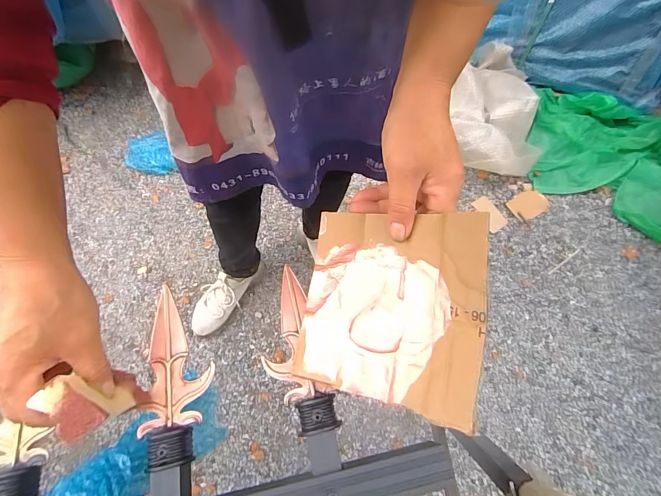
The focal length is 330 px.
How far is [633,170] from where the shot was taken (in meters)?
1.11

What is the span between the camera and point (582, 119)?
3.882 ft

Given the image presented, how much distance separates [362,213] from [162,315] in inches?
9.30

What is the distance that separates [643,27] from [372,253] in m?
1.38

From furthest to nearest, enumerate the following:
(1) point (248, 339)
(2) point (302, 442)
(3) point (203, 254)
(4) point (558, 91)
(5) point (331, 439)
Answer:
1. (4) point (558, 91)
2. (3) point (203, 254)
3. (1) point (248, 339)
4. (2) point (302, 442)
5. (5) point (331, 439)

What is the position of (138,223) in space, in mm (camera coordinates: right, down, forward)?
(-622, -78, 1085)

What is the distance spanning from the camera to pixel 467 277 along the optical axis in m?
0.26

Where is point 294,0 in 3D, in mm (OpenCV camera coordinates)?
(-32, -215, 292)

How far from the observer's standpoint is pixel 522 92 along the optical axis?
1139 mm

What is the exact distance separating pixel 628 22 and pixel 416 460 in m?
1.46

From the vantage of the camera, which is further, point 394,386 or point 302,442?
point 302,442

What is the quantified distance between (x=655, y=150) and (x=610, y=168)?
0.559ft

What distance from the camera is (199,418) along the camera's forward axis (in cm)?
31.8

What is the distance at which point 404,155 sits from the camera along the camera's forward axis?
25.2 centimetres

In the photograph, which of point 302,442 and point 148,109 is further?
point 148,109

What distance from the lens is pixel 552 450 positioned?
0.89 metres

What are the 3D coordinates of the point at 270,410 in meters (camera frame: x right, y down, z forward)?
(-0.160, 0.430, 0.887)

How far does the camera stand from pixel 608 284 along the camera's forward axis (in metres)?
1.05

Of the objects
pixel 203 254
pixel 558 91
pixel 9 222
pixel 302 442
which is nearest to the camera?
pixel 9 222

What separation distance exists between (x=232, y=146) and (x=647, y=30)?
53.42 inches

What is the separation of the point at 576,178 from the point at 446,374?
1216 millimetres

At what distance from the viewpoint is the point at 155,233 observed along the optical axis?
108.1cm

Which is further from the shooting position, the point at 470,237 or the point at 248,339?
the point at 248,339
